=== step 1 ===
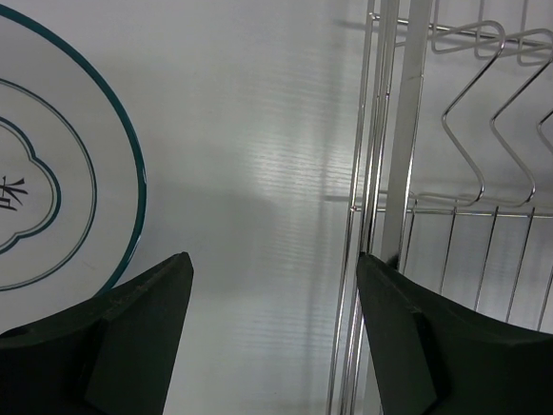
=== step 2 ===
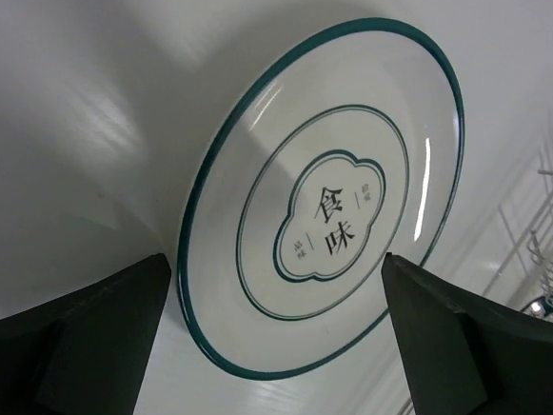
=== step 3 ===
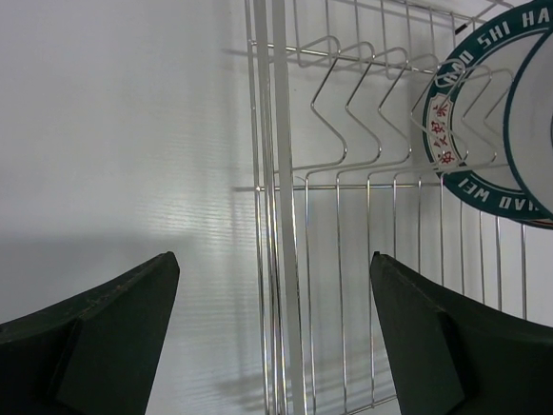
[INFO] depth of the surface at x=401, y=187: 36.5 centimeters.
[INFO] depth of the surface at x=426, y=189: 37.9 centimeters.
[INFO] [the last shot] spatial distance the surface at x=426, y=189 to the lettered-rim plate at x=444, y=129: 6.2 centimeters.
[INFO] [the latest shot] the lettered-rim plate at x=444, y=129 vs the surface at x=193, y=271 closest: The surface at x=193, y=271.
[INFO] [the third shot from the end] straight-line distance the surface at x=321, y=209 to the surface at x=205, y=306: 9.8 centimeters.
